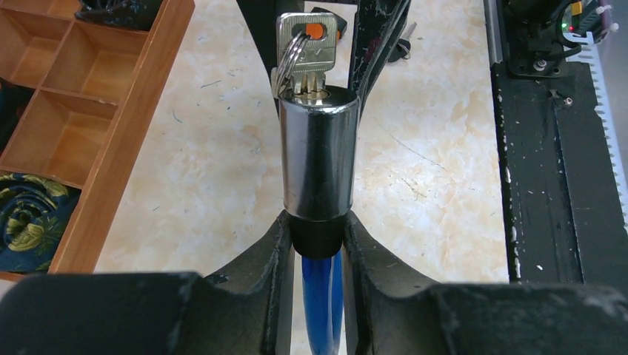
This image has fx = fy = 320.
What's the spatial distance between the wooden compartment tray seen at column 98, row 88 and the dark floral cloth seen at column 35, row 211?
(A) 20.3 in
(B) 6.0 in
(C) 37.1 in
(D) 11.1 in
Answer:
B
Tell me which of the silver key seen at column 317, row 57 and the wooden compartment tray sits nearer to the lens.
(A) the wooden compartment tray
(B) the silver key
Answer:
B
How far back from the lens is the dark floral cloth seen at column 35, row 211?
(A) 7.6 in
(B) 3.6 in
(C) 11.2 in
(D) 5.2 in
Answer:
C
